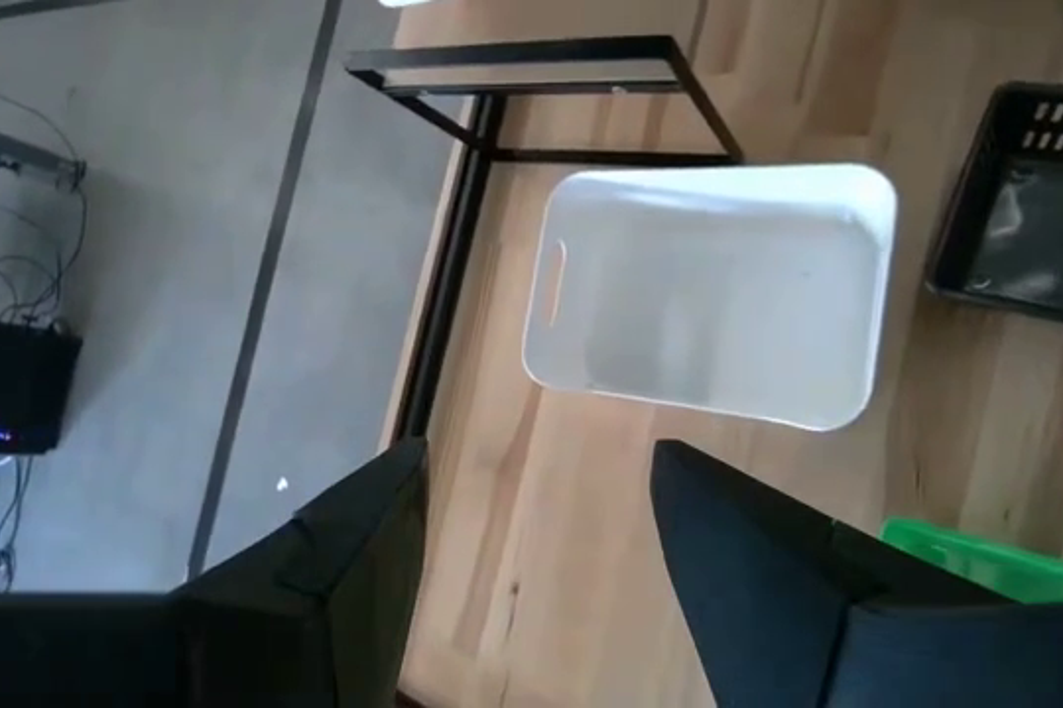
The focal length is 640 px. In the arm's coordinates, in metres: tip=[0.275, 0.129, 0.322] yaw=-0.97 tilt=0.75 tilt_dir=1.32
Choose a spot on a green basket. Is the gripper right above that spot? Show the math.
Green basket: at (1026, 577)
Going straight down, the gripper lands at: (797, 477)
Error right in the picture: about 0.103 m
Error up in the picture: about -0.050 m
Picture right, in the arm's axes = (cos(yaw), sin(yaw)) = (cos(-0.97), sin(-0.97)) = (0.565, -0.825)
Picture up, in the arm's axes = (-sin(yaw), cos(yaw)) = (0.825, 0.565)
Move = error right * picture right + error up * picture up = 0.103 * (0.565, -0.825) + (-0.050) * (0.825, 0.565) = (0.017, -0.113) m
New position = tip + move = (0.275, 0.129) + (0.017, -0.113) = (0.292, 0.016) m
Length of the move = sqrt(0.017^2 + (-0.113)^2) = 0.114 m
Lined up (within 0.02 m)? 0.114 >= 0.02, so no
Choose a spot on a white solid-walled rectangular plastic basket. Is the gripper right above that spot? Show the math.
White solid-walled rectangular plastic basket: at (707, 297)
Going straight down, the gripper lands at: (797, 477)
Error right in the picture: about -0.045 m
Error up in the picture: about 0.120 m
Picture right, in the arm's axes = (cos(yaw), sin(yaw)) = (cos(-0.97), sin(-0.97)) = (0.565, -0.825)
Picture up, in the arm's axes = (-sin(yaw), cos(yaw)) = (0.825, 0.565)
Move = error right * picture right + error up * picture up = -0.045 * (0.565, -0.825) + 0.120 * (0.825, 0.565) = (0.074, 0.105) m
New position = tip + move = (0.275, 0.129) + (0.074, 0.105) = (0.349, 0.234) m
Length of the move = sqrt(0.074^2 + 0.105^2) = 0.128 m
Lined up (within 0.02 m)? 0.128 >= 0.02, so no
